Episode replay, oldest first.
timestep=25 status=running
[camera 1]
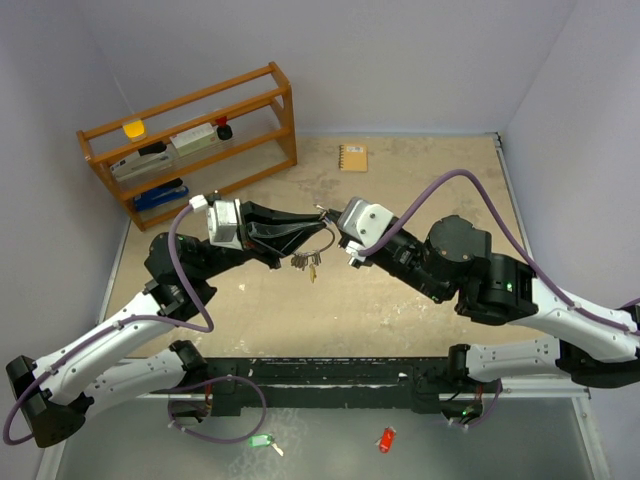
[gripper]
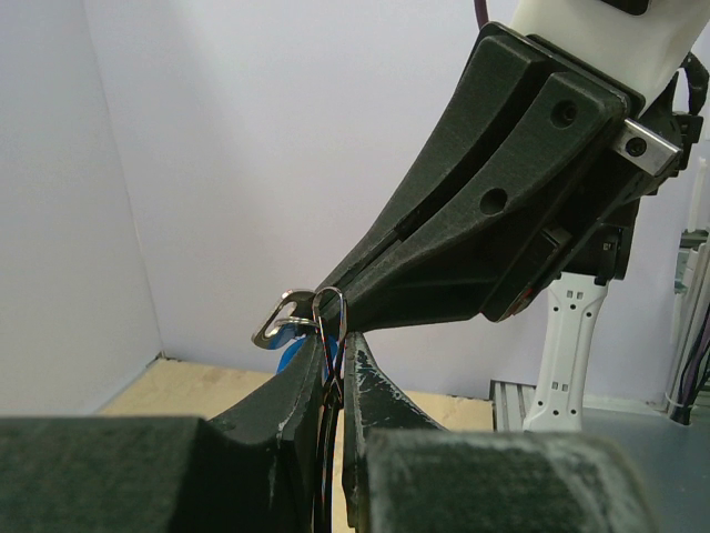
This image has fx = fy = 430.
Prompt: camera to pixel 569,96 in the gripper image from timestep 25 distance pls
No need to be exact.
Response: 5 in.

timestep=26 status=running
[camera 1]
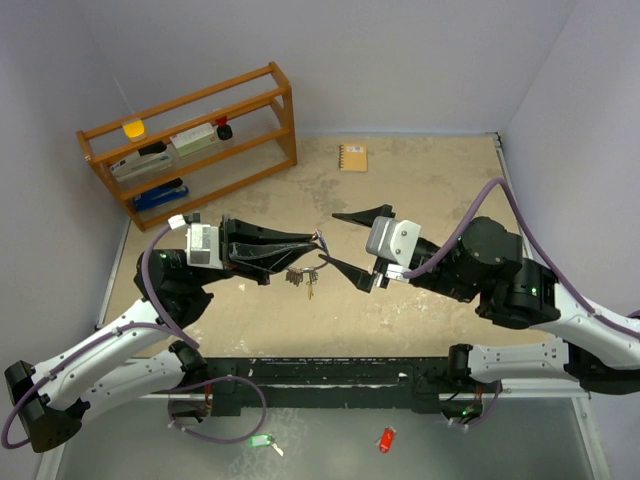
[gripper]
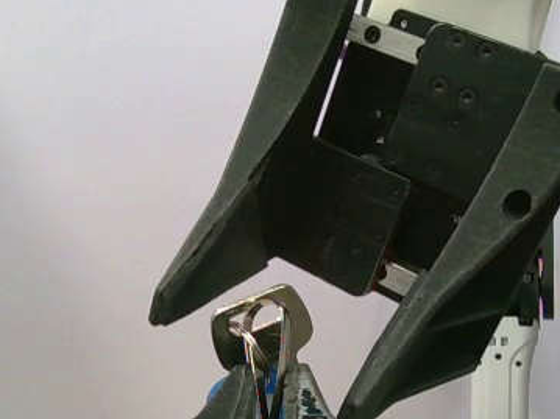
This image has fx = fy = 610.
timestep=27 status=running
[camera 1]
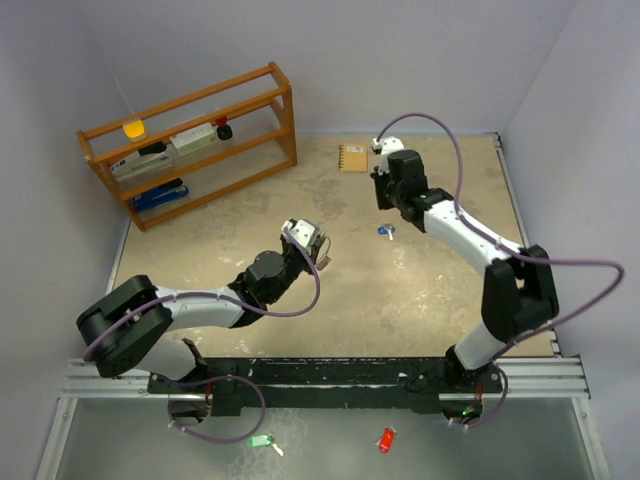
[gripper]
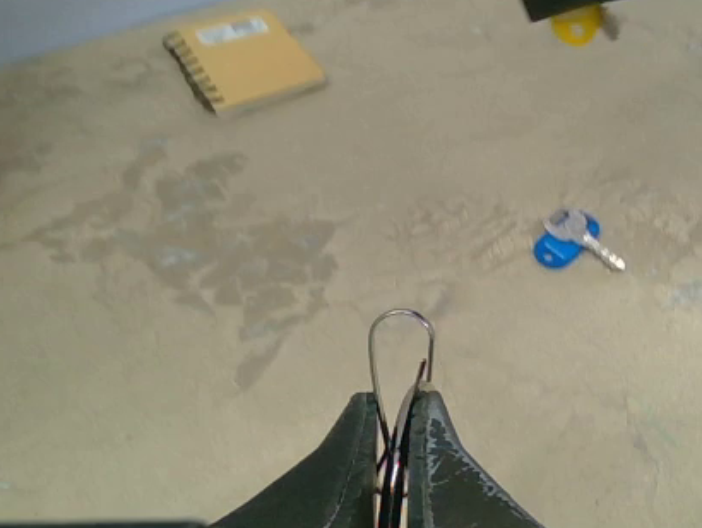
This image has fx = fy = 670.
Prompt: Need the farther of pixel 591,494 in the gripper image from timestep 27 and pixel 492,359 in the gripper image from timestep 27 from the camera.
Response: Pixel 492,359 in the gripper image from timestep 27.

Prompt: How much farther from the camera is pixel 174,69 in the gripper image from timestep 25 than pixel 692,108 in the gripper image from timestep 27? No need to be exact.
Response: 12 in.

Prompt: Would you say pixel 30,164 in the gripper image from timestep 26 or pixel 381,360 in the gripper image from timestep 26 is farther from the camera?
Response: Pixel 30,164 in the gripper image from timestep 26.

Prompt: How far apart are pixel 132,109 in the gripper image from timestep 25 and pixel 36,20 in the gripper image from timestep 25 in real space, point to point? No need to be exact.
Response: 7 in.

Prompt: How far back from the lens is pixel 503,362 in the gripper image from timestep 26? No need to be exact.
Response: 20 in.

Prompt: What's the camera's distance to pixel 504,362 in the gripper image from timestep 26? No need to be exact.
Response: 20 in.

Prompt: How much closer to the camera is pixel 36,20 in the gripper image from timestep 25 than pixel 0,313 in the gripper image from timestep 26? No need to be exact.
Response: 7 in.

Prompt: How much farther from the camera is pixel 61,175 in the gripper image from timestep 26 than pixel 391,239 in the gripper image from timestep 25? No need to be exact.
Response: 26 in.

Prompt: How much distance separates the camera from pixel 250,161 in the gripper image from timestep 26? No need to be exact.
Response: 7 in.

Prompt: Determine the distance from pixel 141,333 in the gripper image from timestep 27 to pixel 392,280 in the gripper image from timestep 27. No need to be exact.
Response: 5 in.

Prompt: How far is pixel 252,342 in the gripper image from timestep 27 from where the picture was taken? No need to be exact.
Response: 13 in.

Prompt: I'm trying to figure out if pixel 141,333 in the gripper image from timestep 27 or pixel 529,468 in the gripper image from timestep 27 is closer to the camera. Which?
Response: Pixel 529,468 in the gripper image from timestep 27.

